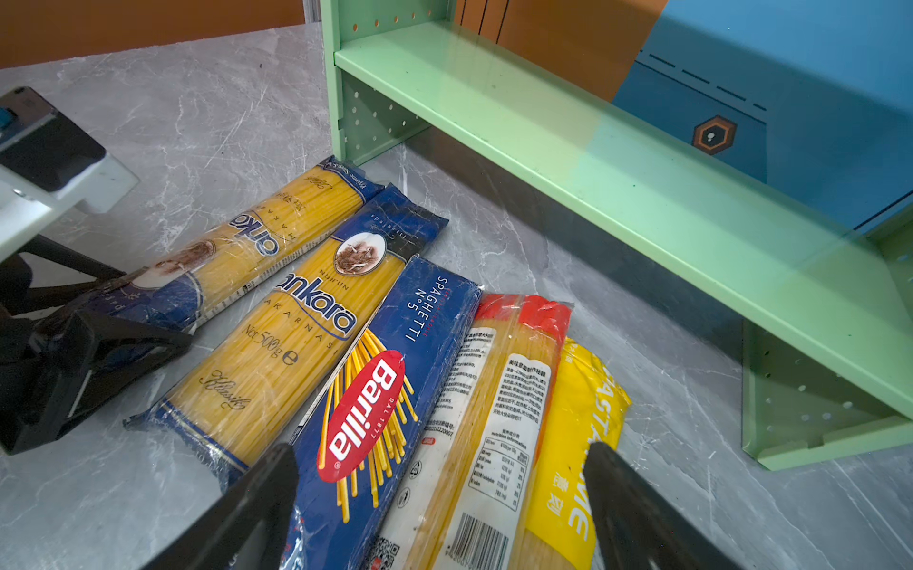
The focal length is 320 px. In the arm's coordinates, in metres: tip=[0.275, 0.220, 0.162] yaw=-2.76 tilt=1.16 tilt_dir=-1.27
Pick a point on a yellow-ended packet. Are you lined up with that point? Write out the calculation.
Yellow-ended packet: pixel (591, 402)
Going straight down, the gripper lands at: (402, 504)
Error right in the image ≈ 0.142 m
Error up in the image ≈ 0.065 m
Image right, in the arm's axes = (cos(yaw), sin(yaw)) = (cos(-2.76), sin(-2.76)) = (-0.928, -0.372)
Image up, in the arm's axes = (-sin(yaw), cos(yaw)) = (0.372, -0.928)
Move = error right × image right + error up × image up = 0.142 × (-0.928, -0.372) + 0.065 × (0.372, -0.928) = (-0.108, -0.113) m
Target = tip + move = (0.275, 0.220) + (-0.108, -0.113) = (0.167, 0.107) m
Distance to move = √((-0.108)² + (-0.113)²) = 0.156 m
Lined up (within 0.02 m)? 0.156 ≥ 0.02, so no
